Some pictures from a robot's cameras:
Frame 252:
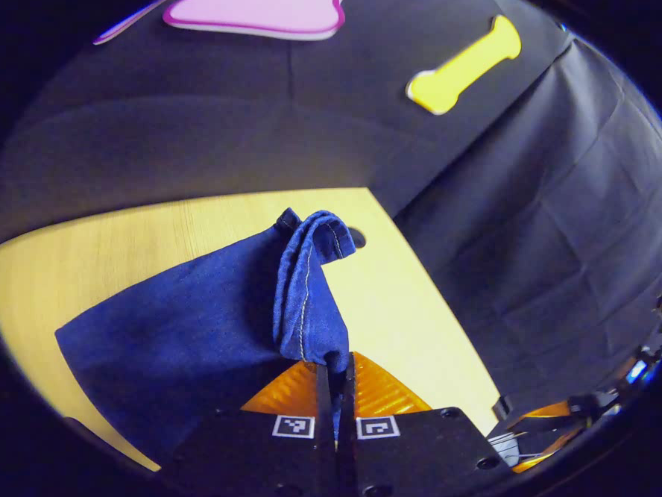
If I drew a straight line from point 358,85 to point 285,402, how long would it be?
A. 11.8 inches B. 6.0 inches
A
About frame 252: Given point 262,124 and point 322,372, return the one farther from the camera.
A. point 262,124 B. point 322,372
A
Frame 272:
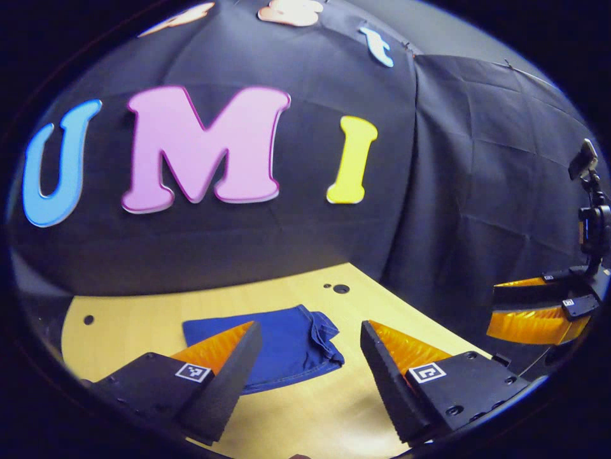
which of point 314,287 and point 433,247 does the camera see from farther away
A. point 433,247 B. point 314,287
A
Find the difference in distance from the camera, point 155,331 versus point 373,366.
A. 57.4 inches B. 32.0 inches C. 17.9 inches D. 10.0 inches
D
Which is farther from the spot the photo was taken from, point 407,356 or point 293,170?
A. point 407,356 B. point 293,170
B
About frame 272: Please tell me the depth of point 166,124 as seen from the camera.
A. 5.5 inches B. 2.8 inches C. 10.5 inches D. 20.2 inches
C
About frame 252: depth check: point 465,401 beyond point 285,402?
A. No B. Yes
B
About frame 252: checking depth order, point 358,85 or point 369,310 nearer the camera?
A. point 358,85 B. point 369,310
A
